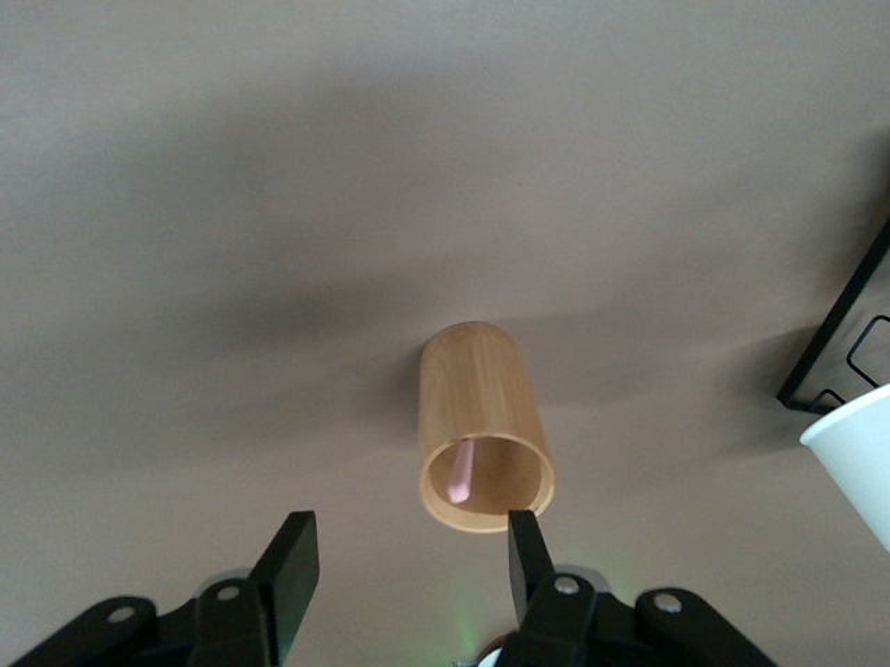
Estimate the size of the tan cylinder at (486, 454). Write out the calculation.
Actual size ≈ 14.4 cm
Endpoints: (483, 322), (488, 531)
Size in pixels = √((488 - 483)² + (531 - 322)²) = 209 px
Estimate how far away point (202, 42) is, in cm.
30.0
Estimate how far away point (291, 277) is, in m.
0.375
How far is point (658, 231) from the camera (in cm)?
37.0
